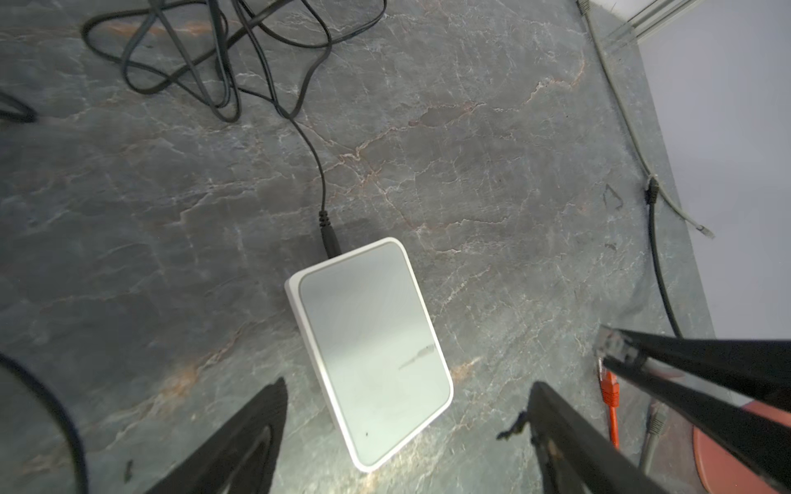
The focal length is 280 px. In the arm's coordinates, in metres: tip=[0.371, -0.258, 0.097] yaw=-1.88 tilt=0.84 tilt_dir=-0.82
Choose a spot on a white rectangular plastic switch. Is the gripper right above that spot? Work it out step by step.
White rectangular plastic switch: at (355, 299)
Spot straight below the gripper: (343, 374)
Offset right in the image ~ 0.005 m
Offset up in the image ~ 0.036 m
Image right, in the arm's axes = (cos(yaw), sin(yaw)) = (cos(-1.88), sin(-1.88)) = (-0.304, -0.953)
Image up, in the arm's axes = (-sin(yaw), cos(yaw)) = (0.953, -0.304)
Move = offset right * image right + offset up * image up = 0.005 * (-0.304, -0.953) + 0.036 * (0.953, -0.304) = (0.033, -0.016) m
Goal = tip + move = (0.371, -0.258) + (0.033, -0.016) = (0.404, -0.274) m
Distance to move = sqrt(0.033**2 + (-0.016)**2) = 0.037 m
Lined up (within 0.02 m)? 0.037 >= 0.02, so no
